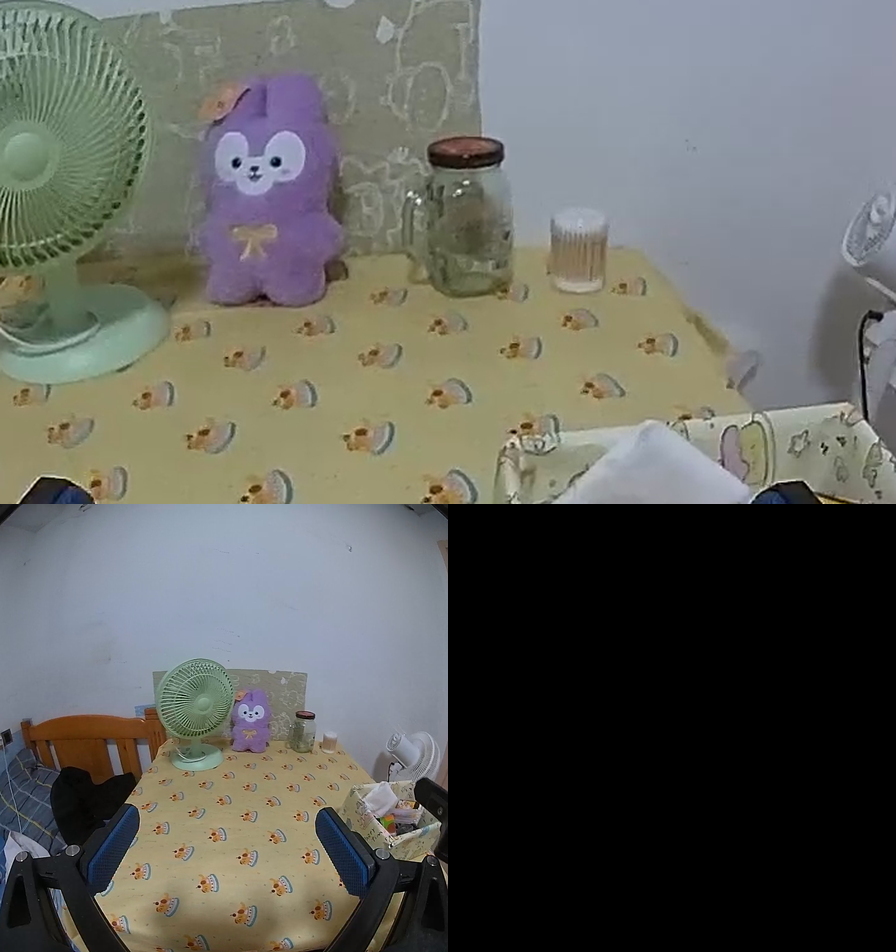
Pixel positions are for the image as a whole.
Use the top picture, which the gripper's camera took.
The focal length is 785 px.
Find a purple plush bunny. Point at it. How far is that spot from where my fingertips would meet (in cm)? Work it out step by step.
Where the fingertips would meet: pixel (425, 480), depth ≈ 12.9 cm
Purple plush bunny: pixel (268, 207), depth ≈ 72.5 cm
Ahead = object depth - fingertip depth = 72.5 - 12.9 = 59.6 cm
Right of the fingertips ≈ -14.1 cm
Down from the fingertips ≈ -9.0 cm
Distance = sqrt(ahead^2 + right^2 + down^2) = sqrt(59.6^2 + (-14.1)^2 + (-9.0)^2) = 61.9 cm
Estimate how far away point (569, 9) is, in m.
0.77
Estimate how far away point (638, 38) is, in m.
0.78
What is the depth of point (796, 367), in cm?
94.1
